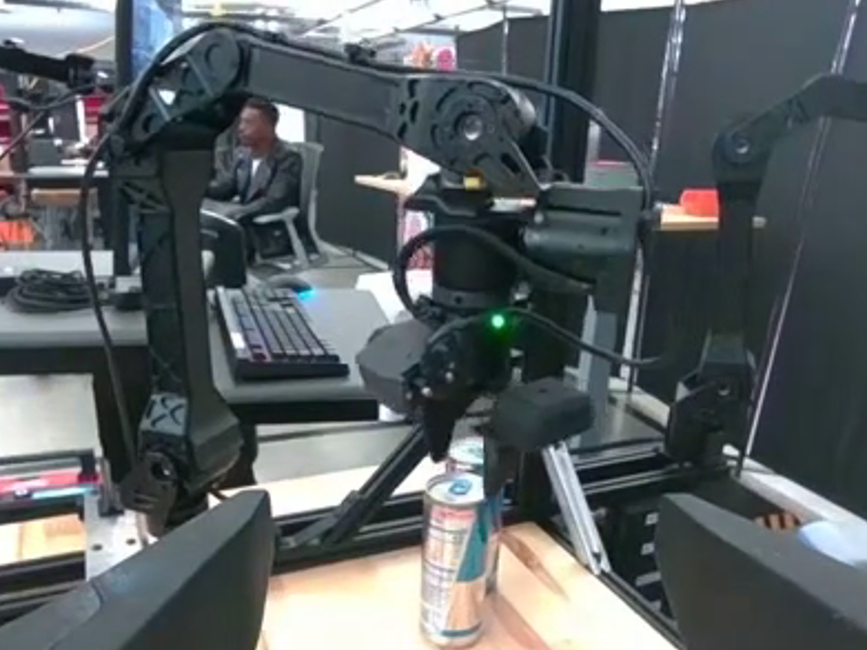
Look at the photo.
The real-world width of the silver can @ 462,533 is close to 2.0in.
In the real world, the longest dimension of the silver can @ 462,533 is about 5.6in.
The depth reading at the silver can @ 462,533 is 21.6in.
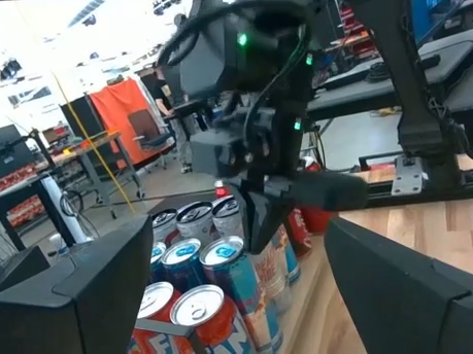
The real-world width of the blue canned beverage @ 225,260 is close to 1.7in.
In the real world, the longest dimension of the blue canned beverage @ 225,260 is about 3.3in.
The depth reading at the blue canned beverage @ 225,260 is 13.6in.
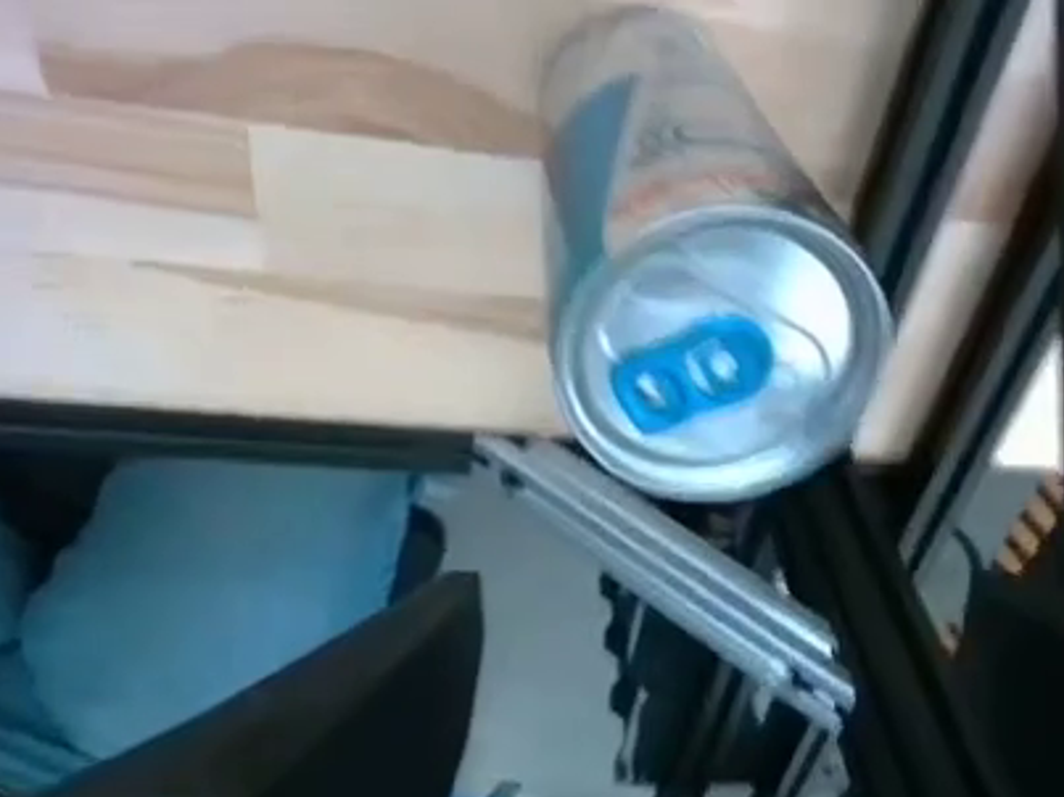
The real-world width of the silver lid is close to 2.0in.
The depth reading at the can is 5.1in.
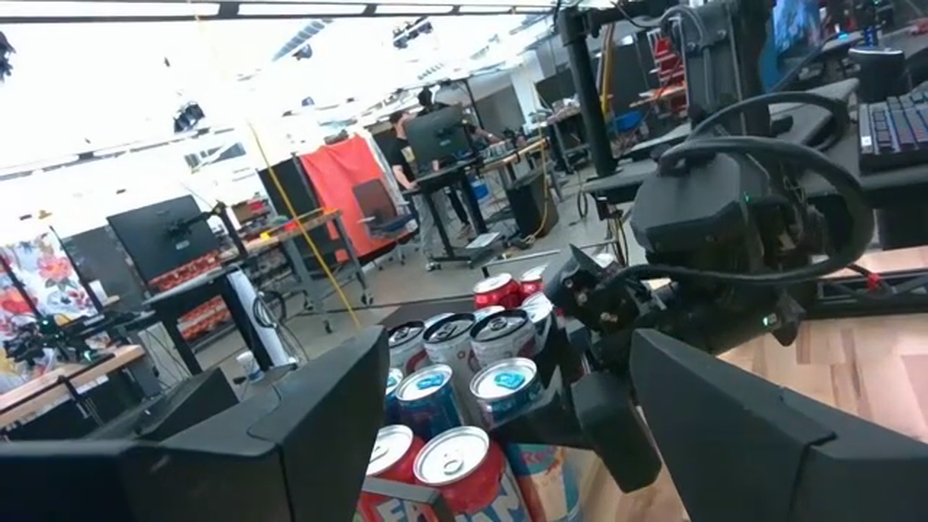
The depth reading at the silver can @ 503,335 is 15.3in.
